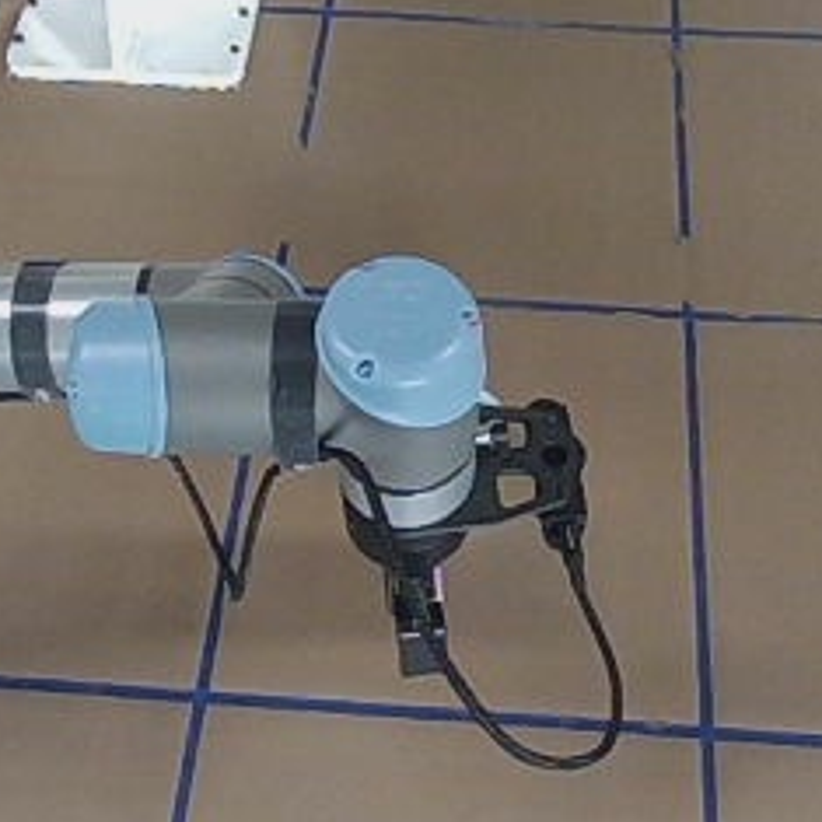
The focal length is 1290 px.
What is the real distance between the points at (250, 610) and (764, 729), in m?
0.42
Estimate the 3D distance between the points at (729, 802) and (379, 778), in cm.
26.6
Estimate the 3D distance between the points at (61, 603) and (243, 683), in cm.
17.0
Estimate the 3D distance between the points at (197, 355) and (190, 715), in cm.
51.9
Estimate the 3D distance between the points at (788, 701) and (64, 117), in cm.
93.5
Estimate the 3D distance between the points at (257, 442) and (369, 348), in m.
0.08
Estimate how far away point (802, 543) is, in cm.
110.0
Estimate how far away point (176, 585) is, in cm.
107.4
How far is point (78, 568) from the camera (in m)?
1.09
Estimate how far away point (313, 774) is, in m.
0.99
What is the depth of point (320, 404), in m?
0.59
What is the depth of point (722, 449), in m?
1.15
